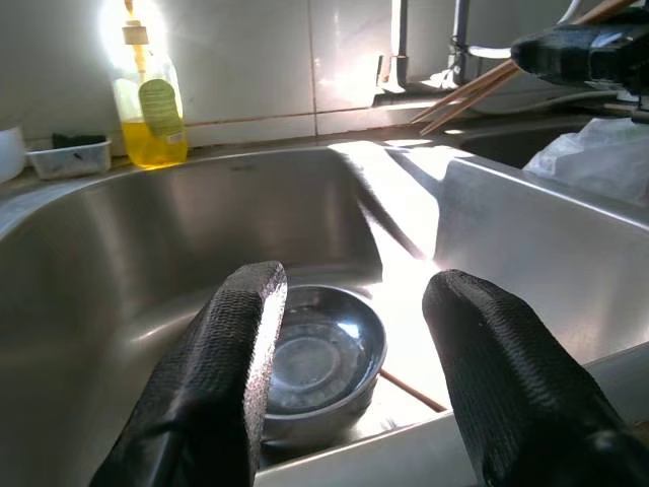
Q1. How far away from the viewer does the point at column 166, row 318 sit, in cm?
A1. Depth: 49.4 cm.

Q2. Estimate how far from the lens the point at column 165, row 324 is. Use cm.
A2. 48.9 cm or so.

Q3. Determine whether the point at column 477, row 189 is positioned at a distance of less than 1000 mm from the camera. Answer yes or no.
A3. yes

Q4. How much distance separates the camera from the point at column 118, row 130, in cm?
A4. The point at column 118, row 130 sits about 52.4 cm away.

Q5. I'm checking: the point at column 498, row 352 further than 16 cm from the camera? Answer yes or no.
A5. no

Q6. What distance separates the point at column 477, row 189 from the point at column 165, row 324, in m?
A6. It's about 0.386 m.

